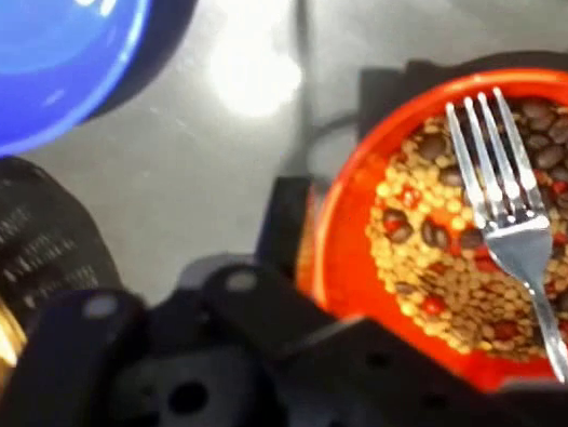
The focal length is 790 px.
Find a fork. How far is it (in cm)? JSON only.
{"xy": [518, 244], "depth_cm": 29.4}
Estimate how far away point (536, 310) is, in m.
0.296
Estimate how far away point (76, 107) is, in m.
0.255
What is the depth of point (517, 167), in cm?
29.5
